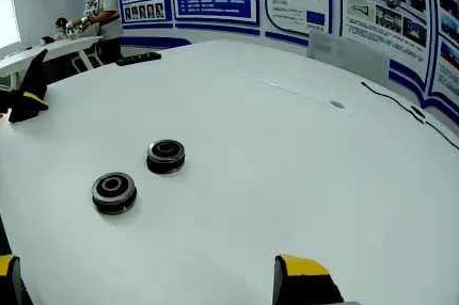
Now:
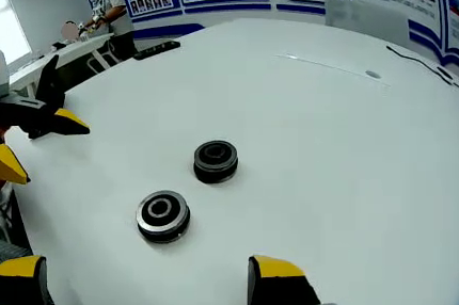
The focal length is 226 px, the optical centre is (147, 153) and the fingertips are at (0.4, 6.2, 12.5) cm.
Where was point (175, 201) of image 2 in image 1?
[125, 180]
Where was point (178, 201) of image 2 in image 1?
[128, 180]
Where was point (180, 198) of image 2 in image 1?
[130, 179]
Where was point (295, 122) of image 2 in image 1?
[245, 134]
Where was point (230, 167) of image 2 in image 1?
[176, 161]
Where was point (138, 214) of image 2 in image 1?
[93, 188]
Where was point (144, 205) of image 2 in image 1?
[100, 181]
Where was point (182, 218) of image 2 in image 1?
[129, 194]
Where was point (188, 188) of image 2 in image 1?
[138, 173]
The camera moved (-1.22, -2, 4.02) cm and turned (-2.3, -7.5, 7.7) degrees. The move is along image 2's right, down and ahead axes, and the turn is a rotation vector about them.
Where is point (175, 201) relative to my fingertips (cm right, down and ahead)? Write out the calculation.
In image 1: (125, 180)
Lens distortion: small
With the camera's turn undone = (125, 180) rotated by (2.3, 7.5, -7.7) degrees = (158, 171)
Parallax in y = 171 - 201 = -30 px
Pixels from centre = 171 - 153 = 18 px
Depth = (focal length · move down - pixels from centre · move ahead) / parallax = (226 · (-2) - 18 · 4.02) / (-30) = (-452 - 72.36) / (-30) = -524.36 / (-30) = 17.5 cm
Right of the camera = (x - centre x) · depth / focal length = (175 - 147) · 17.5 / 226 = 2.2 cm
Down from the camera = (y - centre y) · depth / focal length = (201 - 153) · 17.5 / 226 = 3.7 cm
From the fingertips = (right, down, depth) - fingertips = (2.2, 3.7, 17.5) - (0.4, 6.2, 12.5) = (1.8, -2.5, 5.0) cm
Between the fingers? no
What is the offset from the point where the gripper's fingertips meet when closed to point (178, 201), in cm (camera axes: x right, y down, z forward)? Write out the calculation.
In image 1: (128, 180)
Lens distortion: small
With the camera's turn undone = (128, 180) rotated by (2.3, 7.5, -7.7) degrees = (161, 171)
Parallax in y = 171 - 201 = -30 px
Pixels from centre = 171 - 153 = 18 px
Depth = (focal length · move down - pixels from centre · move ahead) / parallax = (226 · (-2) - 18 · 4.02) / (-30) = (-452 - 72.36) / (-30) = -524.36 / (-30) = 17.5 cm
Right of the camera = (x - centre x) · depth / focal length = (178 - 147) · 17.5 / 226 = 2.4 cm
Down from the camera = (y - centre y) · depth / focal length = (201 - 153) · 17.5 / 226 = 3.7 cm
From the fingertips = (right, down, depth) - fingertips = (2.4, 3.7, 17.5) - (0.4, 6.2, 12.5) = (2.0, -2.5, 5.0) cm
Between the fingers? no
